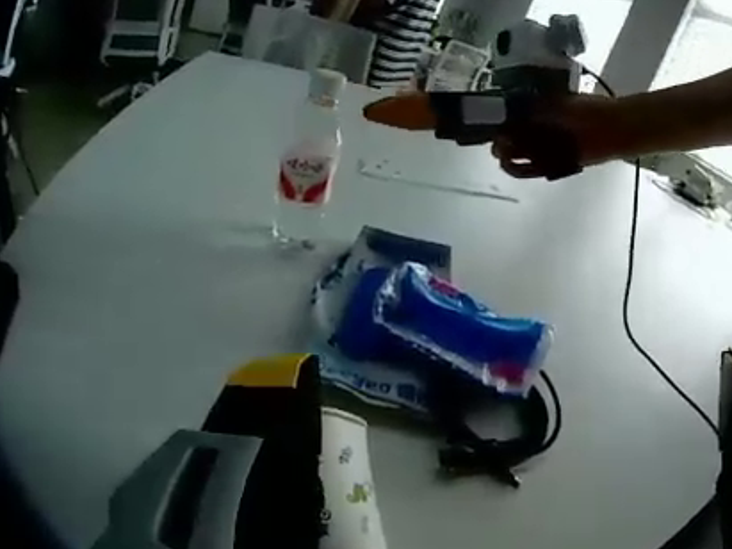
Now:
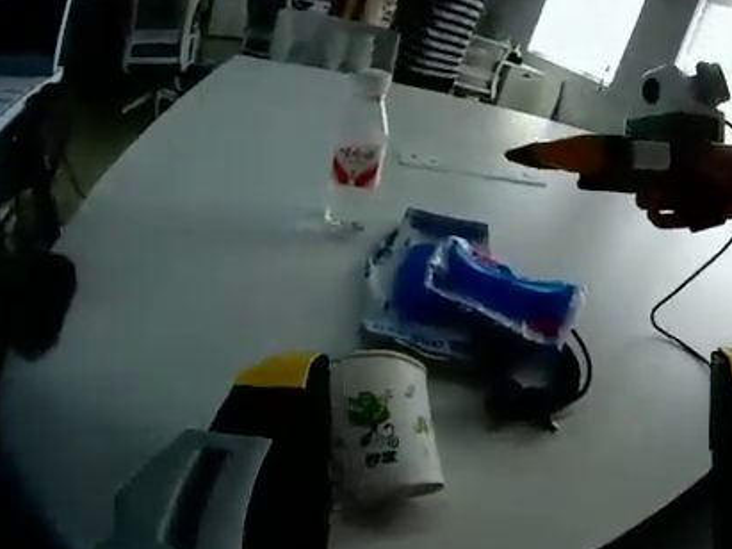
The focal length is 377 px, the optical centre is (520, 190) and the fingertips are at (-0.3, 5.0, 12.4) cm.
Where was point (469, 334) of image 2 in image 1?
[421, 377]
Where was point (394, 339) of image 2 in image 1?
[334, 383]
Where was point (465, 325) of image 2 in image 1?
[418, 367]
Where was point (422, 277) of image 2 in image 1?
[371, 309]
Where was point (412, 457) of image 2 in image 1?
[347, 530]
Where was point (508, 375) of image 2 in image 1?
[465, 426]
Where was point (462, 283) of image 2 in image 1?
[416, 318]
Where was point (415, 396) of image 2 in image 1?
[352, 460]
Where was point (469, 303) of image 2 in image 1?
[422, 343]
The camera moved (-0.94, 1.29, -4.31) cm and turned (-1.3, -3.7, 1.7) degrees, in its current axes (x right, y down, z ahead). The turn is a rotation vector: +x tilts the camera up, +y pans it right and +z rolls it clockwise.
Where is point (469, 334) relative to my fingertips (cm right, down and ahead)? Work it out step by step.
In image 1: (421, 377)
Lens distortion: too large to triangulate
Estimated depth ≈ 29.7 cm
Right of the camera ≈ -4.3 cm
Down from the camera ≈ 12.0 cm
From the fingertips = (right, down, depth) − fingertips = (-4.3, 12.0, 29.7) − (-0.3, 5.0, 12.4) = (-4.0, 7.0, 17.3) cm
Between the fingers? no
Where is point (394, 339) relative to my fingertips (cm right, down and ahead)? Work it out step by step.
In image 1: (334, 383)
Lens distortion: too large to triangulate
Estimated depth ≈ 25.1 cm
Right of the camera ≈ -9.3 cm
Down from the camera ≈ 10.9 cm
From the fingertips = (right, down, depth) − fingertips = (-9.3, 10.9, 25.1) − (-0.3, 5.0, 12.4) = (-9.0, 5.9, 12.7) cm
Between the fingers? no
